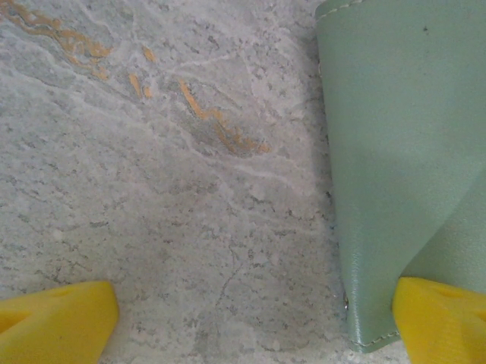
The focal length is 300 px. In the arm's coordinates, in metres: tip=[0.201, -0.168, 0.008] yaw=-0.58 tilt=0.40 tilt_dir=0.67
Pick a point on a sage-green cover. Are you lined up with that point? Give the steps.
Sage-green cover: pixel (404, 61)
Spot straight below the gripper: (249, 289)
Gap right in the picture ≈ 0.037 m
Gap up in the picture ≈ 0.066 m
Picture right, in the arm's axes = (cos(yaw), sin(yaw)) = (cos(-0.58), sin(-0.58)) = (0.836, -0.548)
Picture up, in the arm's axes = (-sin(yaw), cos(yaw)) = (0.548, 0.836)
Move = gap right × picture right + gap up × picture up = 0.037 × (0.836, -0.548) + 0.066 × (0.548, 0.836) = (0.067, 0.035) m
Goal = tip + move = (0.201, -0.168) + (0.067, 0.035) = (0.268, -0.133) m
Length of the move = √(0.067² + 0.035²) = 0.076 m
Lined up (within 0.02 m)? 0.076 ≥ 0.02, so no
